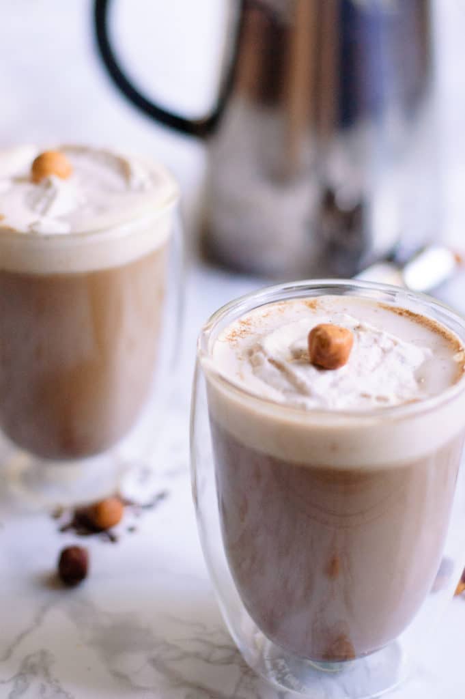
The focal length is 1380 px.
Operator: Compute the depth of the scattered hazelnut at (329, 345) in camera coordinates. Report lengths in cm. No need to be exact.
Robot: around 43 cm
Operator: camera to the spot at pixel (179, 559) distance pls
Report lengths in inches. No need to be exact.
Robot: around 21 in
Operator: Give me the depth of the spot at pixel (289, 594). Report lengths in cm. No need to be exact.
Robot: around 46 cm
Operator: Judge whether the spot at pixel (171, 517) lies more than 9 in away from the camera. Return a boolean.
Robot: true
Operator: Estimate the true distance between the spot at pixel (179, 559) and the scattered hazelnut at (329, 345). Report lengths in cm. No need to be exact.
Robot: around 15 cm
